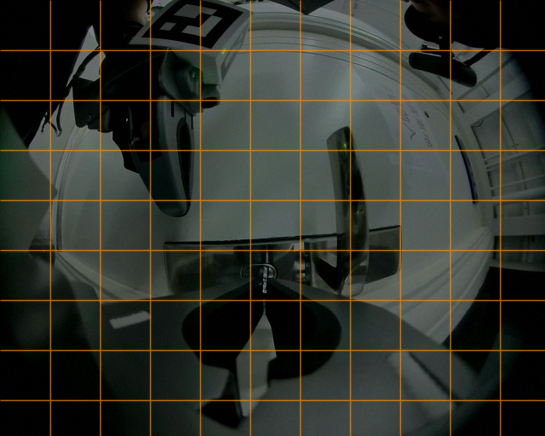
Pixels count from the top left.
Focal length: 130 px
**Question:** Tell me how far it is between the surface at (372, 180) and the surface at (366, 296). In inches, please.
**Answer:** Close to 6.2 in.

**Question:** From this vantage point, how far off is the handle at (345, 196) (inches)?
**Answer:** Maybe 3.3 in.

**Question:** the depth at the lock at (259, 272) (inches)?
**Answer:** Close to 5.0 in.

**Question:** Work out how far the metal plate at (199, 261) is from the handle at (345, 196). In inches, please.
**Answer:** Roughly 6.2 in in a straight line.

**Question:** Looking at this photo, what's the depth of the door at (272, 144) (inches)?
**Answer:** Its depth is about 6.2 in.

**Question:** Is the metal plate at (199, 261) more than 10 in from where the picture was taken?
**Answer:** nope

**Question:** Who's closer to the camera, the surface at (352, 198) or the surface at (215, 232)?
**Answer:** Looks like the surface at (352, 198).

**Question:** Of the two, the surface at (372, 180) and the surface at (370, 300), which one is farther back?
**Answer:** I'd go with the surface at (372, 180).

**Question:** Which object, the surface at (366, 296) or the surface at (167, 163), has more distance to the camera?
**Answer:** The surface at (366, 296) lies farther out.

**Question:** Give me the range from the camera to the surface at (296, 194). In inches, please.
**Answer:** That's 5.9 in.

